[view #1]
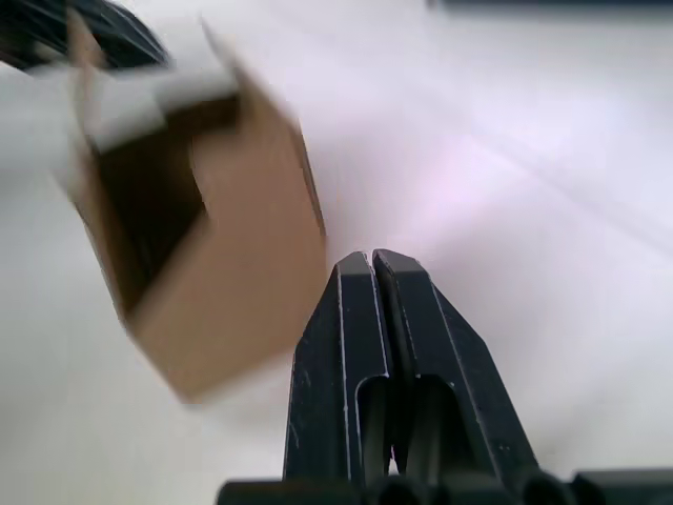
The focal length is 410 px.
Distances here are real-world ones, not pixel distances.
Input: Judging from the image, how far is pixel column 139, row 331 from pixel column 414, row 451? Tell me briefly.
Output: Just about 3.5 inches.
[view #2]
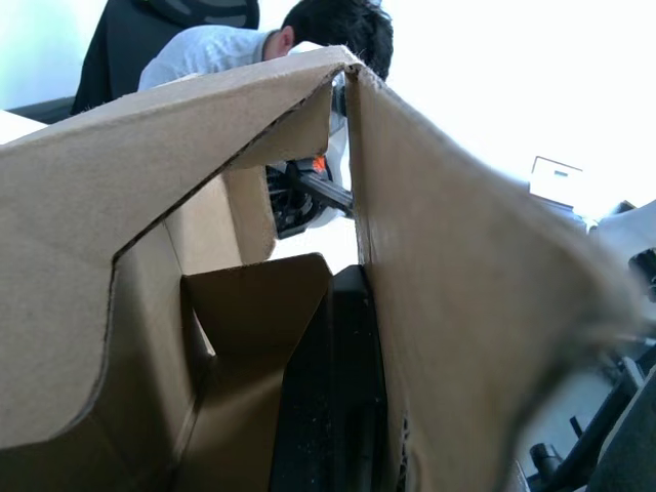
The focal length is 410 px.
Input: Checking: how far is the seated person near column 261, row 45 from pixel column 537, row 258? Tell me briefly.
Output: Best guess: 37.8 inches.
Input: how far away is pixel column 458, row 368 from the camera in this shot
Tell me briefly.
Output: Looks like 1.8 inches.
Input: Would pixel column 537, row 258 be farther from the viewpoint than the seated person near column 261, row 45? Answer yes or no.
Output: No.
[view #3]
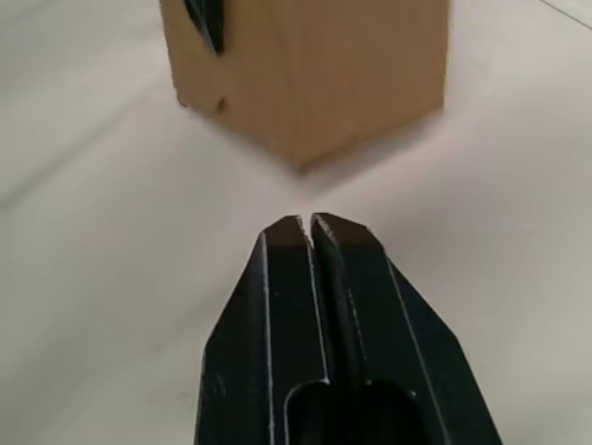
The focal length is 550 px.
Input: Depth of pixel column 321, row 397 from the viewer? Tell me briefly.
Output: Close to 2.4 inches.
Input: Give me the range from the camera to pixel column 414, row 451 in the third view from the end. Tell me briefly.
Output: Estimated at 2.5 inches.
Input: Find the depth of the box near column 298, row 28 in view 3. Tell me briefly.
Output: 6.3 inches or so.
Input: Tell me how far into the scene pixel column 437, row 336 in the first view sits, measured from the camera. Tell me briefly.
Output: Around 2.5 inches.
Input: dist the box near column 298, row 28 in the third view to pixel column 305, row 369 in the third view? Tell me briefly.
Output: Roughly 4.8 inches in a straight line.
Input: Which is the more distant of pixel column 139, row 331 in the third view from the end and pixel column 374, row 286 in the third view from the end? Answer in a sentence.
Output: Pixel column 139, row 331 in the third view from the end sits farther back.
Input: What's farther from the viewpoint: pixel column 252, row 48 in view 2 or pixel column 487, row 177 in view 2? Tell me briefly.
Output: Pixel column 252, row 48 in view 2.
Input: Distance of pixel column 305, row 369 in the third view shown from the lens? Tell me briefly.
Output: About 2.4 inches from the camera.
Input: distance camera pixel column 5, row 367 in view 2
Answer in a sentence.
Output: Pixel column 5, row 367 in view 2 sits about 2.3 inches away.
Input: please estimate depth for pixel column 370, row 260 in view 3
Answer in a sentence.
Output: Pixel column 370, row 260 in view 3 sits about 3.0 inches away.
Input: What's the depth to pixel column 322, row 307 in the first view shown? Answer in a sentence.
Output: The camera is 2.8 inches from pixel column 322, row 307 in the first view shown.
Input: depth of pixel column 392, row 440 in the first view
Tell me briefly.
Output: Close to 2.5 inches.
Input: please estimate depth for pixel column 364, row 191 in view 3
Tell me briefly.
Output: 8.5 inches, roughly.
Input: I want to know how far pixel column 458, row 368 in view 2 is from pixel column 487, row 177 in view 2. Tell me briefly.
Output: 0.9 inches
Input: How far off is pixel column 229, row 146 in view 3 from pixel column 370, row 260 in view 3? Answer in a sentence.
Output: It's about 6.3 inches.
